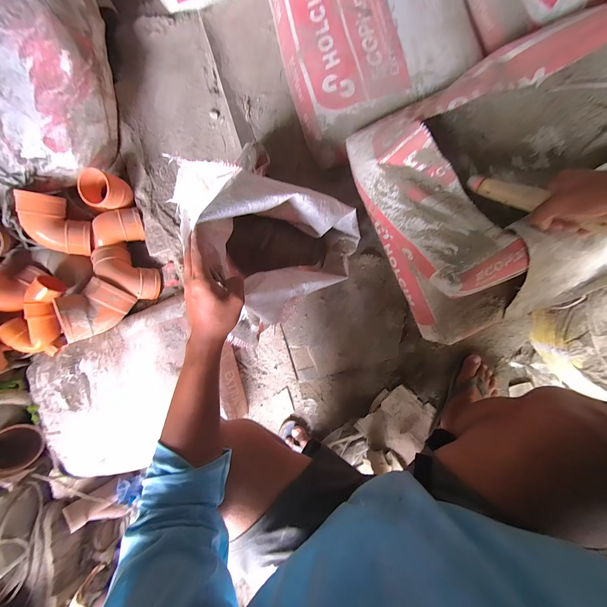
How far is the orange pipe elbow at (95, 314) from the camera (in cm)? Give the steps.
Opposite edges: (66, 340), (135, 297)
True size ≈ 20.7 cm
Apparent size = √((135 − 66)² + (340 − 297)²) = 81 px
Focal length ≈ 260 px
Distance from the camera = focal length × true size ÷ apparent size = 260 × 20.7 ÷ 81 = 66.4 cm
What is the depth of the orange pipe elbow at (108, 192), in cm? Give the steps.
Opposite edges: (76, 181), (132, 203)
True size ≈ 16.1 cm
Apparent size = √((132 − 76)² + (203 − 181)²) = 60 px
Distance from the camera = focal length × true size ÷ apparent size = 260 × 16.1 ÷ 60 = 69.8 cm
